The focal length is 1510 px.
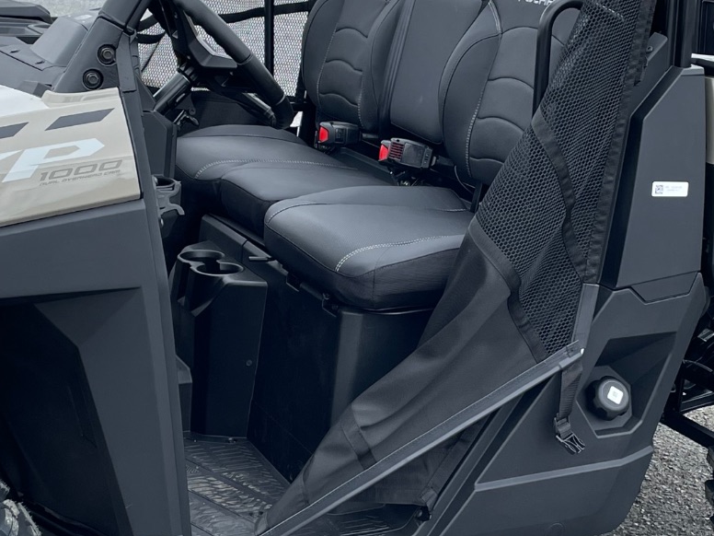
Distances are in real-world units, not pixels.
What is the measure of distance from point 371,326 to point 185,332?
0.54 metres

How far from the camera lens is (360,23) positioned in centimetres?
443

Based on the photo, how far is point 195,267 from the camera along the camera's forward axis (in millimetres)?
3515

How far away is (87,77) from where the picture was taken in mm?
2684

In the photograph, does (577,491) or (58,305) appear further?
(577,491)

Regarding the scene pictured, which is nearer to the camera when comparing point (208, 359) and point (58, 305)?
point (58, 305)

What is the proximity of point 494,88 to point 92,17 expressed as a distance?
1.34 m

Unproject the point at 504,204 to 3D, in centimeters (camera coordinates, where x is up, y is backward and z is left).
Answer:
(13, -310, -30)

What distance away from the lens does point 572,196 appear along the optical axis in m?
3.03

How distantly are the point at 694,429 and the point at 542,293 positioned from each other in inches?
38.7

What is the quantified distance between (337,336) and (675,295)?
0.72 metres

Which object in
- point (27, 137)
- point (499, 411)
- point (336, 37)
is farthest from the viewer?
point (336, 37)

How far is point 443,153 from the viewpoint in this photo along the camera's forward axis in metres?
4.12

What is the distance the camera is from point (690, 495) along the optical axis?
4.37 meters

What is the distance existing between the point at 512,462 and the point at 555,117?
2.35 feet

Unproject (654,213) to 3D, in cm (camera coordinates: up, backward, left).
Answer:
(11, -310, -61)

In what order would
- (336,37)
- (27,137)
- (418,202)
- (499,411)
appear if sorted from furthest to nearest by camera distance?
(336,37) > (418,202) > (499,411) > (27,137)

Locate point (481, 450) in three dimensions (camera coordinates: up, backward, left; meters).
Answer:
(-0.37, -3.10, -0.26)

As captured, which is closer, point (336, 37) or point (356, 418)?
point (356, 418)

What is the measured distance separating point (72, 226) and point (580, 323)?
107 cm

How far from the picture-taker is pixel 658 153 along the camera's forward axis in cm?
307

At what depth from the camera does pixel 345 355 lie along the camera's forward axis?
3.21 meters

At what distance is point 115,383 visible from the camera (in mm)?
2744
